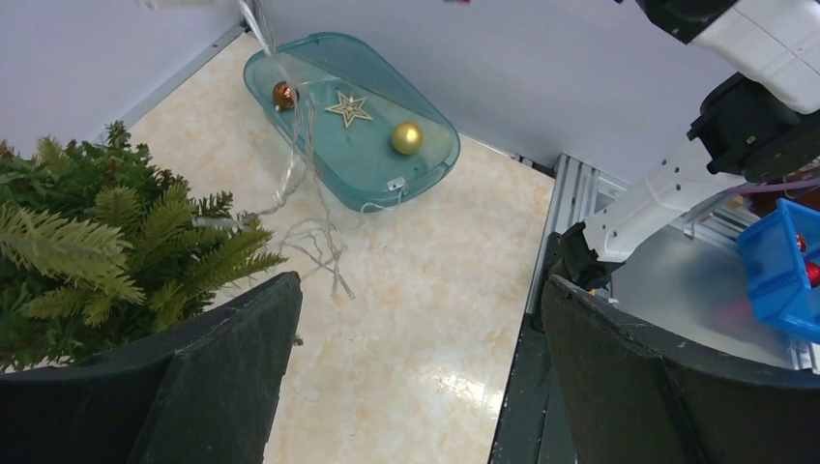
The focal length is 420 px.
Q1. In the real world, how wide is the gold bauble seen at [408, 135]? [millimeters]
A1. About 57 mm, judging by the image.

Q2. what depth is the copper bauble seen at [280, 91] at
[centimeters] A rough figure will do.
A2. I'd say 74 cm.

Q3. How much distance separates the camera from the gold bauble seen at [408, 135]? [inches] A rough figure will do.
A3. It's roughly 29 in from the lens.

